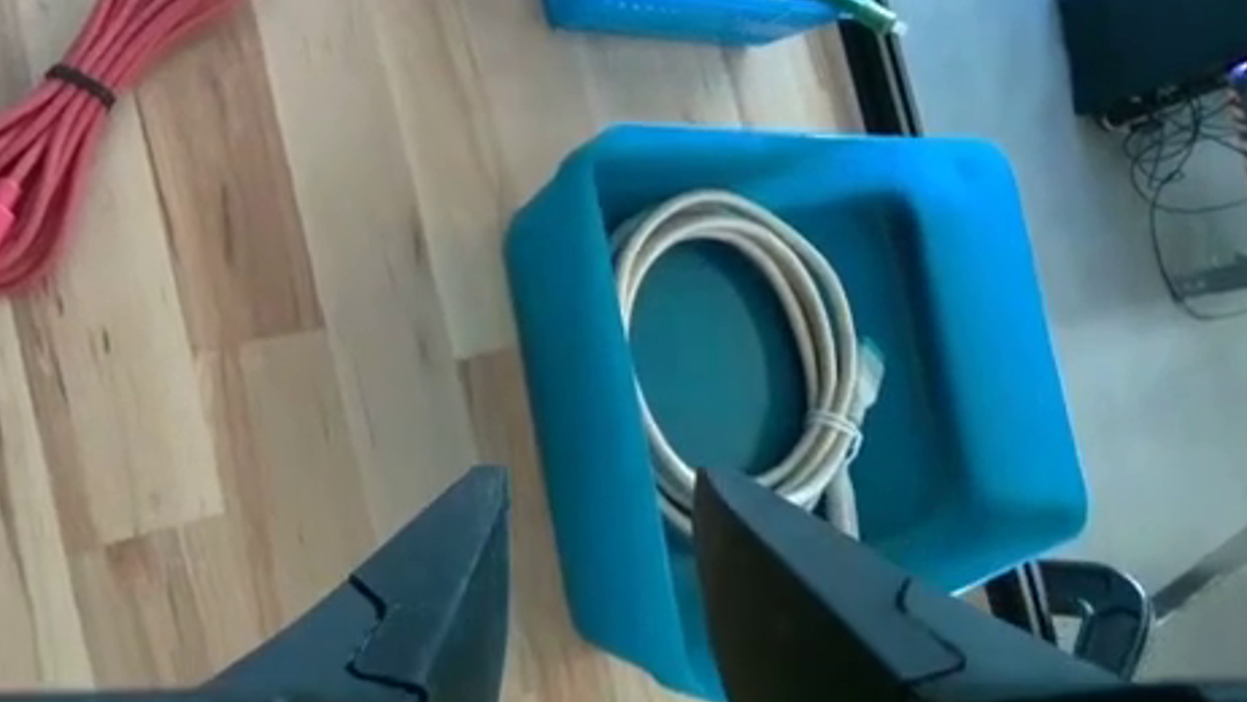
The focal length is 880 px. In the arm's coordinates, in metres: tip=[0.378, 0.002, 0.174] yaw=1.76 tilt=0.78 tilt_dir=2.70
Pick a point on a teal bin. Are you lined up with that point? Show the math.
Teal bin: at (964, 363)
Where the gripper would land if lowered vertically: (260, 532)
Offset right in the image ≈ 0.327 m
Offset up in the image ≈ 0.086 m
Image right, in the arm's axes = (cos(yaw), sin(yaw)) = (cos(1.76), sin(1.76)) = (-0.188, 0.982)
Image up, in the arm's axes = (-sin(yaw), cos(yaw)) = (-0.982, -0.188)
Move = offset right × image right + offset up × image up = 0.327 × (-0.188, 0.982) + 0.086 × (-0.982, -0.188) = (-0.146, 0.305) m
New position = tip + move = (0.378, 0.002) + (-0.146, 0.305) = (0.232, 0.307) m
Length of the move = √((-0.146)² + 0.305²) = 0.338 m
Lined up (within 0.02 m)? 0.338 ≥ 0.02, so no
